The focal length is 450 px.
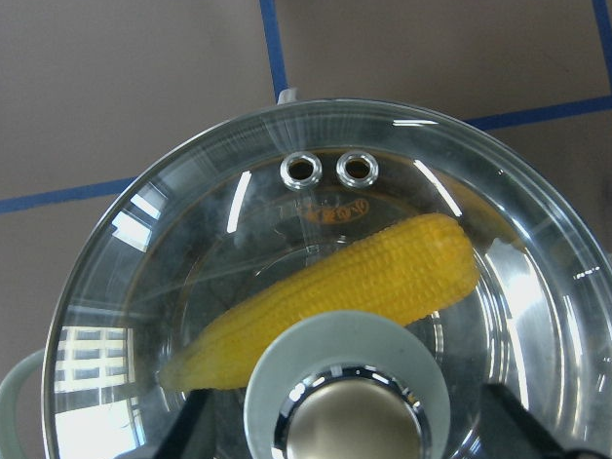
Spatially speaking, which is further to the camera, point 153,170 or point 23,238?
point 23,238

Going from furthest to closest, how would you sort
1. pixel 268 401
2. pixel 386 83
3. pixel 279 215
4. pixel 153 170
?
1. pixel 386 83
2. pixel 279 215
3. pixel 153 170
4. pixel 268 401

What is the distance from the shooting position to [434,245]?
225 millimetres

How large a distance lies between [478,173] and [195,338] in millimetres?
162

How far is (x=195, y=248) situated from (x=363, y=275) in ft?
0.28

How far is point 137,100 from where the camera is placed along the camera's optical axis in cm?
32.8

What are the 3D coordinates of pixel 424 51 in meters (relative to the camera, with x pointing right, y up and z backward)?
(0.085, 0.129, -0.323)

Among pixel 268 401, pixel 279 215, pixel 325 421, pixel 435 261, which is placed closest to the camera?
pixel 325 421

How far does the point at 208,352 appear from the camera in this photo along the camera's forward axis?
234 mm

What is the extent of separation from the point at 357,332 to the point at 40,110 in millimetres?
303

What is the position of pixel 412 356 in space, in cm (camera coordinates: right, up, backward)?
(3.5, -4.2, -14.8)

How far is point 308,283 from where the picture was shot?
0.23m

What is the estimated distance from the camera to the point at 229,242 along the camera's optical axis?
0.24 metres

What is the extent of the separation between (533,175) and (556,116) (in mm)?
170

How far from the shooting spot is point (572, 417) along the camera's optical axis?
19.7 centimetres

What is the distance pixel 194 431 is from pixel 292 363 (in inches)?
1.54

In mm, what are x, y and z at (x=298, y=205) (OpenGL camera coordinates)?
(-4, 13, -242)

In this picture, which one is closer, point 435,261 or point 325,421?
point 325,421

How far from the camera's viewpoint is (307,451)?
0.402 feet

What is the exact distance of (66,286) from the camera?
0.18 metres

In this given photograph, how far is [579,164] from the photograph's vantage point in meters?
0.32

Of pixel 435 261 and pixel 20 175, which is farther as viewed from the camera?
pixel 20 175

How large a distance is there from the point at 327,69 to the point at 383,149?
0.15m
